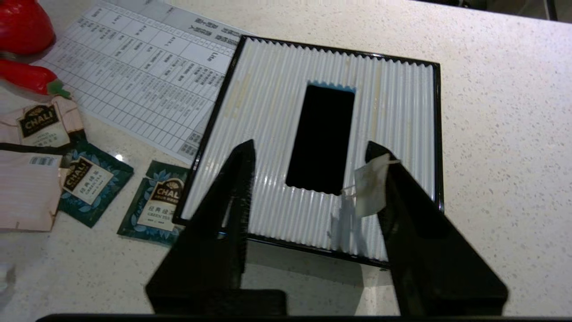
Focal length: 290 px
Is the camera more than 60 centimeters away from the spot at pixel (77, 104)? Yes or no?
No.
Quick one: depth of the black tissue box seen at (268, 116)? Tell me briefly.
About 16.9 centimeters.
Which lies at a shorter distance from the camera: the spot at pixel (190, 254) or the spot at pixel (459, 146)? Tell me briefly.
Closer: the spot at pixel (190, 254)
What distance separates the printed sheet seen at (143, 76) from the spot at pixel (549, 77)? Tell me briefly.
That's roughly 52.2 centimeters.
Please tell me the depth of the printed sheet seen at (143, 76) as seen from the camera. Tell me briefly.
Approximately 37.3 centimeters.
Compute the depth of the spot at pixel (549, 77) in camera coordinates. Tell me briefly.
It's roughly 36.8 centimeters from the lens.
